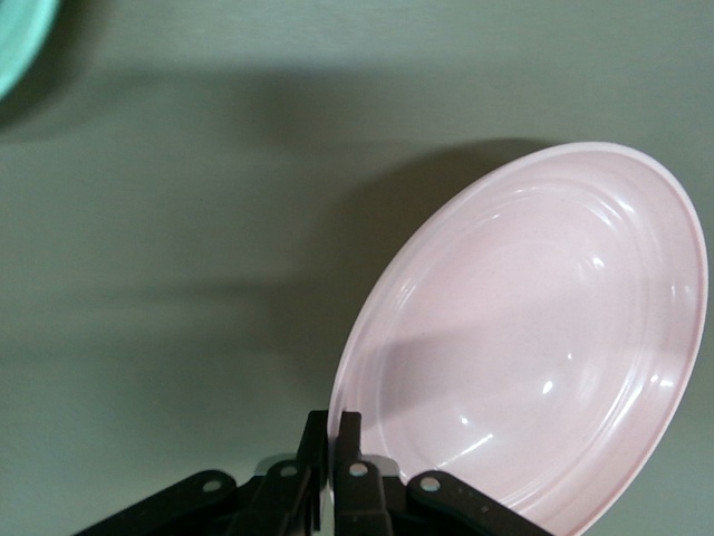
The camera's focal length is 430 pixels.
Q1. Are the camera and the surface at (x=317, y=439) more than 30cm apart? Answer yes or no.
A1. No.

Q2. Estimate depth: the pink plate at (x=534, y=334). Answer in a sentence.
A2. From where the picture was taken, the pink plate at (x=534, y=334) is about 20.9cm away.

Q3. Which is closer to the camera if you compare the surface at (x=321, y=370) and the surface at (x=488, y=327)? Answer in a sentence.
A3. From the camera's viewpoint, the closer of the surface at (x=321, y=370) and the surface at (x=488, y=327) is the surface at (x=488, y=327).

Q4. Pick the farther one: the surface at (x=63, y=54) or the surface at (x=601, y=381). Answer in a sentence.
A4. From the camera's viewpoint, the farther of the surface at (x=63, y=54) and the surface at (x=601, y=381) is the surface at (x=601, y=381).

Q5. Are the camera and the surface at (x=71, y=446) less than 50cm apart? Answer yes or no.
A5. Yes.

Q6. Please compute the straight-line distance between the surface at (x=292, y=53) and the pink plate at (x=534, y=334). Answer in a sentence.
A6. The pink plate at (x=534, y=334) lies at a distance from the surface at (x=292, y=53) of about 16.8cm.

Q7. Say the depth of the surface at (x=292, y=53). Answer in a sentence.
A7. The picture puts the surface at (x=292, y=53) at a depth of 17.7cm.

